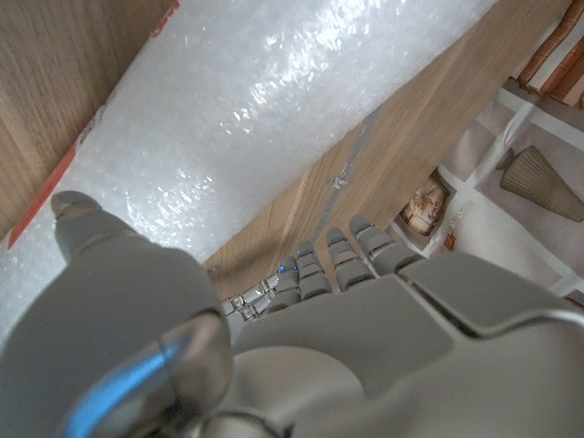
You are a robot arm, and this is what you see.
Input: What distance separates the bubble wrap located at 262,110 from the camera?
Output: roughly 146 millimetres
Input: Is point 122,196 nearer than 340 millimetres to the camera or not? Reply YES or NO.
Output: YES
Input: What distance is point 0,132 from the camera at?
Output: roughly 183 millimetres
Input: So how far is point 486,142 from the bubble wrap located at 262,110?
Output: roughly 515 millimetres
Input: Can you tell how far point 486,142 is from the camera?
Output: roughly 506 millimetres
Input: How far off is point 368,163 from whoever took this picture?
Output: roughly 448 millimetres
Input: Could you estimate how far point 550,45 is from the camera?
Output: roughly 407 millimetres
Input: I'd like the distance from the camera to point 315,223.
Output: roughly 515 millimetres
